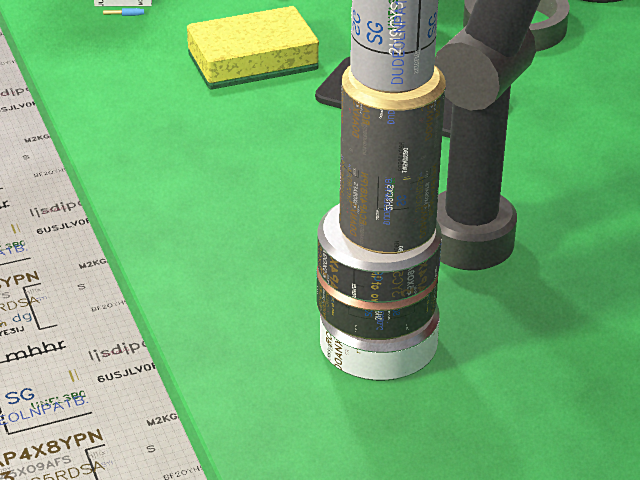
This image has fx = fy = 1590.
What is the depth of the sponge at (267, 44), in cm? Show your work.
True size ≈ 11.4 cm
Opposite edges: (191, 58), (315, 36)
Size in the image = √((315 − 191)² + (58 − 36)²) = 126 px
Depth = focal length × true size ÷ size in the image = 1590 × 11.4 ÷ 126 = 143.9 cm
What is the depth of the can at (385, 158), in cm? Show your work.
True size ≈ 6.5 cm
Opposite edges: (340, 158), (440, 160)
Size in the image = √((440 − 340)² + (160 − 158)²) = 100 px
Depth = focal length × true size ÷ size in the image = 1590 × 6.5 ÷ 100 = 103.3 cm
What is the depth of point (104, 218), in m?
1.265
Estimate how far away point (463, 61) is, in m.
1.112
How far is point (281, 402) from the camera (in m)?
1.101
